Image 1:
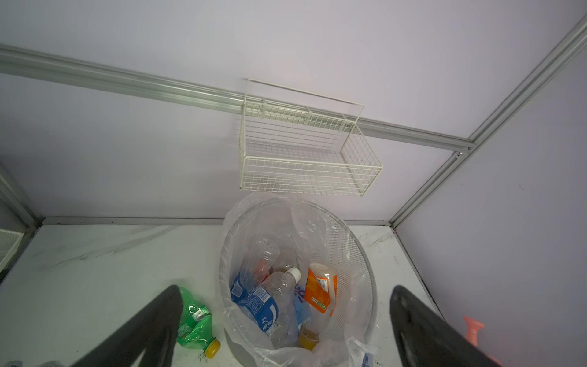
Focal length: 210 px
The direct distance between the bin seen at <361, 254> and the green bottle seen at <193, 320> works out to 390 mm.
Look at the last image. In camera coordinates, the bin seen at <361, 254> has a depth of 387 mm.
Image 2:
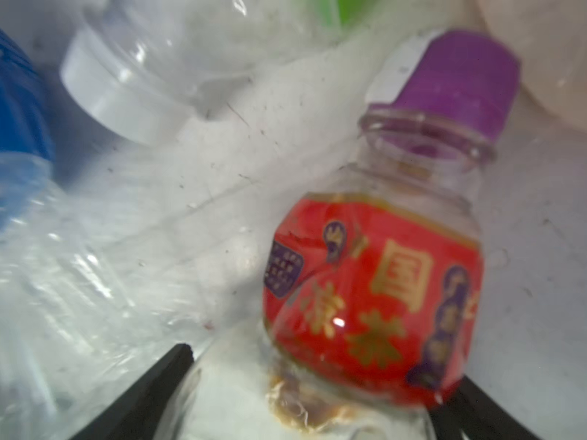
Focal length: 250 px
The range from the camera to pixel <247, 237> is 106 mm.
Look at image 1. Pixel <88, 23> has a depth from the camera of 313 mm.
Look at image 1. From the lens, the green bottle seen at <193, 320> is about 458 mm away.
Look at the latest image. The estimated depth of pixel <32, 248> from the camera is 141 mm.
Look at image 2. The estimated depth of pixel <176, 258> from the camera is 118 mm.
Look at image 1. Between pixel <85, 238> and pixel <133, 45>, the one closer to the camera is pixel <133, 45>.
